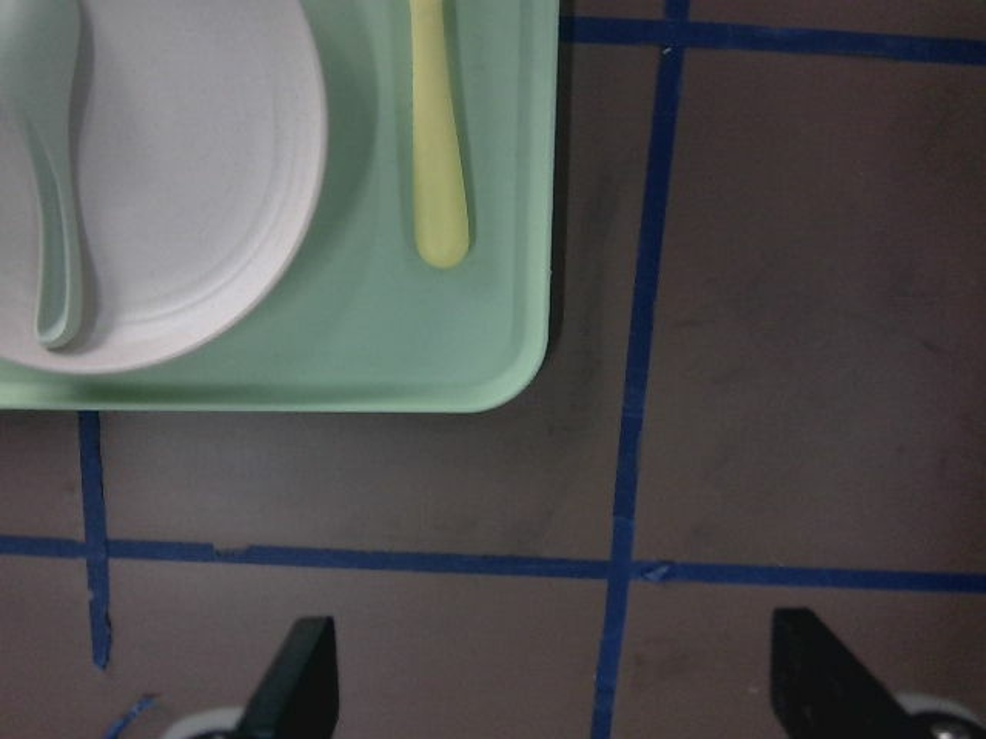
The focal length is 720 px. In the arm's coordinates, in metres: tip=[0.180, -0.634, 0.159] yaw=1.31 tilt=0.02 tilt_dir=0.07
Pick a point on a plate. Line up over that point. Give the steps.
Plate: pixel (201, 111)
Going straight down, the gripper lands at: (522, 453)
Error right in the image ≈ -0.128 m
Error up in the image ≈ 0.148 m
Image right, in the arm's axes = (cos(yaw), sin(yaw)) = (cos(1.31), sin(1.31)) = (0.258, 0.966)
Image up, in the arm's axes = (-sin(yaw), cos(yaw)) = (-0.966, 0.258)
Move = error right * image right + error up * image up = -0.128 * (0.258, 0.966) + 0.148 * (-0.966, 0.258) = (-0.176, -0.085) m
New position = tip + move = (0.180, -0.634) + (-0.176, -0.085) = (0.004, -0.719) m
Length of the move = sqrt((-0.176)^2 + (-0.085)^2) = 0.195 m
Lined up already (within 0.02 m)? 0.195 >= 0.02, so no
